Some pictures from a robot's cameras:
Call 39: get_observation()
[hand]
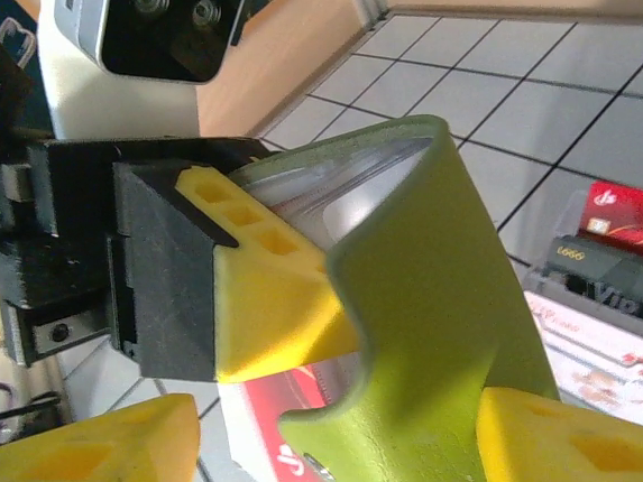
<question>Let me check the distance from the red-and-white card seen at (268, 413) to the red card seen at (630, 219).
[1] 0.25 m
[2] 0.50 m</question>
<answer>[1] 0.25 m</answer>
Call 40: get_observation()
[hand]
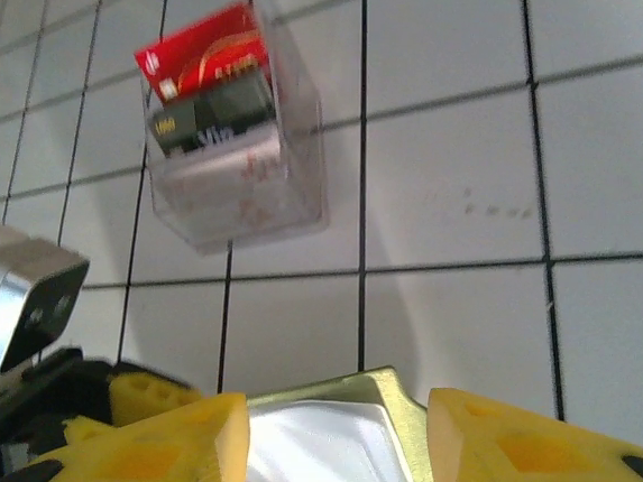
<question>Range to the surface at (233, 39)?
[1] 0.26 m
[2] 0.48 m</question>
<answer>[1] 0.26 m</answer>
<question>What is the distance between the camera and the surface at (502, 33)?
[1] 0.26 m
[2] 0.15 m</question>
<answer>[1] 0.26 m</answer>
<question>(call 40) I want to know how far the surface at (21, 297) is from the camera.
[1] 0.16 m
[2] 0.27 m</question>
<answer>[1] 0.16 m</answer>
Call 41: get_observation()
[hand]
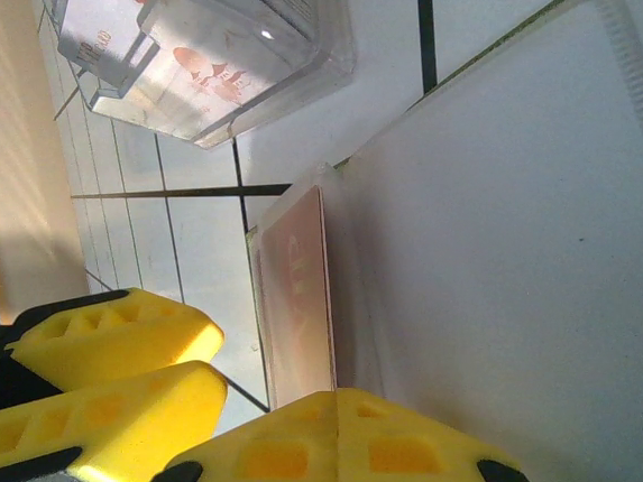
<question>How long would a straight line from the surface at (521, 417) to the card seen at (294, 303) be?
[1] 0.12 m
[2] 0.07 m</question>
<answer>[2] 0.07 m</answer>
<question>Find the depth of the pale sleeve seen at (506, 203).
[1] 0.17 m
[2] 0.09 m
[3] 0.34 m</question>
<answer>[2] 0.09 m</answer>
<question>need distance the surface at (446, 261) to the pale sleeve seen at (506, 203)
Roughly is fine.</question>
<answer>0.02 m</answer>
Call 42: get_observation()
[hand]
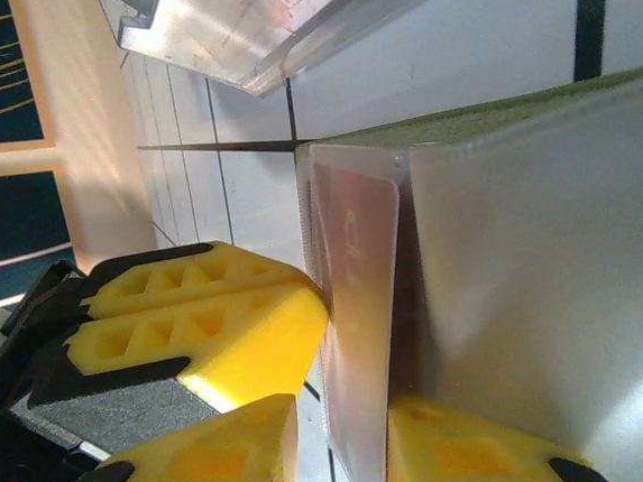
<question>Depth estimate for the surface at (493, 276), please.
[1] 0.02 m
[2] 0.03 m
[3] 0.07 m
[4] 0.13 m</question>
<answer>[3] 0.07 m</answer>
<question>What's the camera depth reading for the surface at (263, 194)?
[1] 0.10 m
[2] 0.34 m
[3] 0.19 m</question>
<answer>[3] 0.19 m</answer>
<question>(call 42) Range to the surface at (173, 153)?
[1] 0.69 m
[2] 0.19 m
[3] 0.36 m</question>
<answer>[3] 0.36 m</answer>
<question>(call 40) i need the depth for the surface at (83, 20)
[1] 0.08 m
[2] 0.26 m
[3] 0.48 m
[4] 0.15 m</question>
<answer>[3] 0.48 m</answer>
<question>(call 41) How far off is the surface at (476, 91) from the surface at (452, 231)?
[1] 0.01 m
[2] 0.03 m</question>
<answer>[2] 0.03 m</answer>
